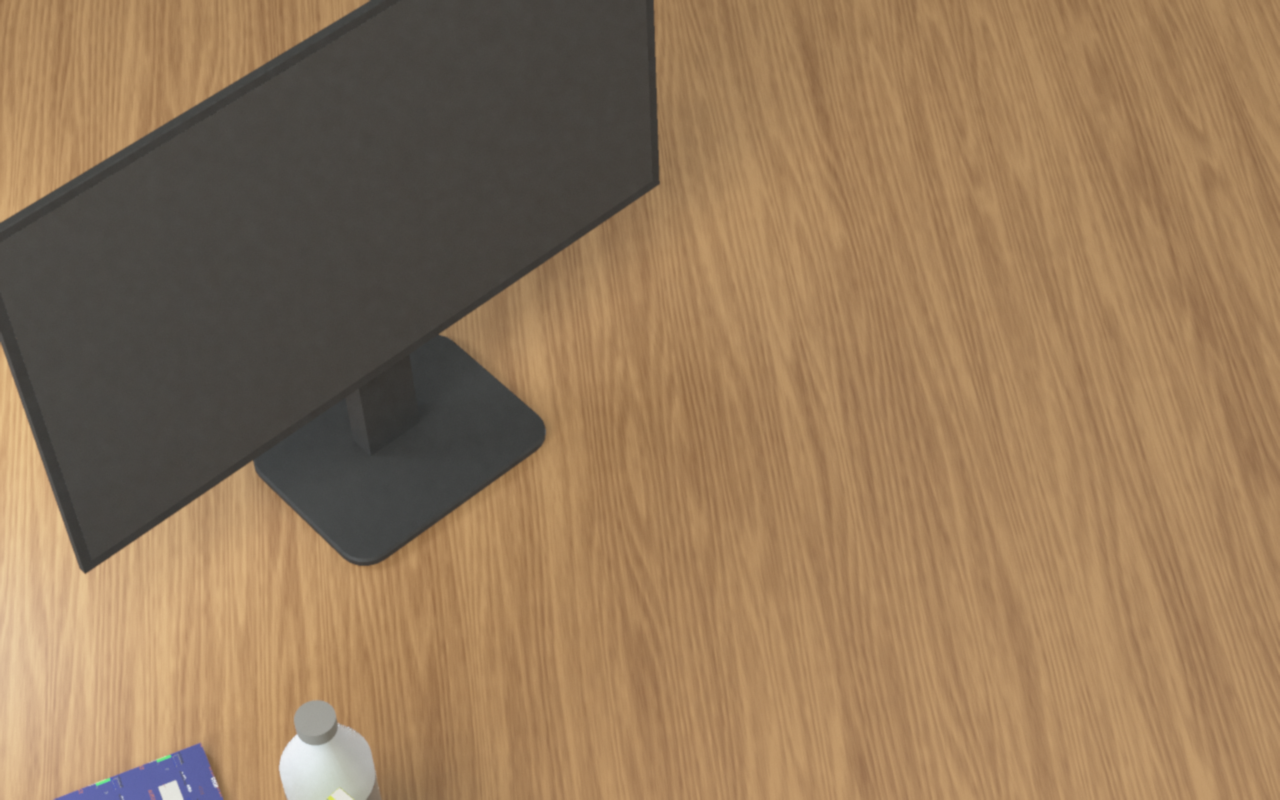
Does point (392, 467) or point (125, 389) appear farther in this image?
point (392, 467)

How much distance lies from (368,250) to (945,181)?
649 millimetres

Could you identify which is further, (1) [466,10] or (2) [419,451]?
(2) [419,451]

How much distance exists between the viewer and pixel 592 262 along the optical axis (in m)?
2.35

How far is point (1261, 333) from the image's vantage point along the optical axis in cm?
227.1

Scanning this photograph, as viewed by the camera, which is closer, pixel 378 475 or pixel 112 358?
pixel 112 358

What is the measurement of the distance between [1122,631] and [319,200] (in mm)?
744

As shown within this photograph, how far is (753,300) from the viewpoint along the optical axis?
2313 mm

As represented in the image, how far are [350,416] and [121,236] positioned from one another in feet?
1.40

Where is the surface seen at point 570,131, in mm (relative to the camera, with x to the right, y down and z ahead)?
(-58, -225, 2104)

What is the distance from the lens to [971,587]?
210.5 centimetres

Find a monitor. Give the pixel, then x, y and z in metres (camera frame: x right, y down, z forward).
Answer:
(323, 268), at (-0.249, -0.103, 1.980)

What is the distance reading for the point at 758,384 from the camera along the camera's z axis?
7.382 feet

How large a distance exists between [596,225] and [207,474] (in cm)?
42.0

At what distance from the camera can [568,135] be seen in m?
2.11

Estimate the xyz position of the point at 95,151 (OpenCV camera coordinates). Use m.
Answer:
(-0.532, -0.243, 2.459)

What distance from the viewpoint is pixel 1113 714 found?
202.4 cm

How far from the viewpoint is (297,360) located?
6.648 ft
